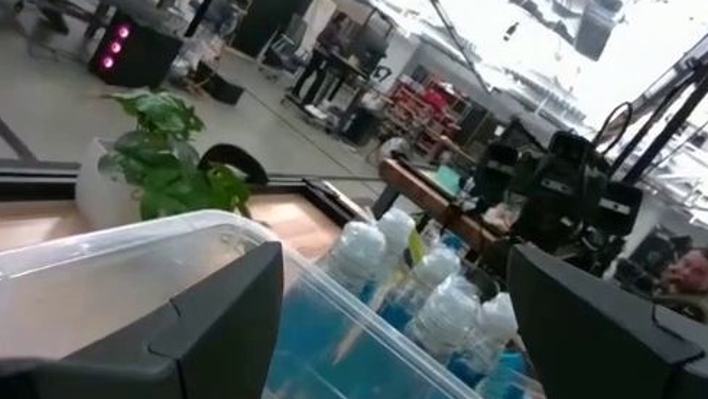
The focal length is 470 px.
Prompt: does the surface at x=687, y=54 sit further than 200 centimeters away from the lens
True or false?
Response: true

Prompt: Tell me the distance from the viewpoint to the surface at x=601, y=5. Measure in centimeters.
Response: approx. 421.1 centimeters

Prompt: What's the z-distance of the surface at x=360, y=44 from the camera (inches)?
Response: approx. 206.8 inches

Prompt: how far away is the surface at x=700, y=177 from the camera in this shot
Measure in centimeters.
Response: approx. 443.2 centimeters

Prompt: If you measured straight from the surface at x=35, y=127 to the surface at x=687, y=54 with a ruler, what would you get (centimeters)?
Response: approx. 501.6 centimeters

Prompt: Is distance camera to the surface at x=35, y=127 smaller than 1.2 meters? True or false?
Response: false

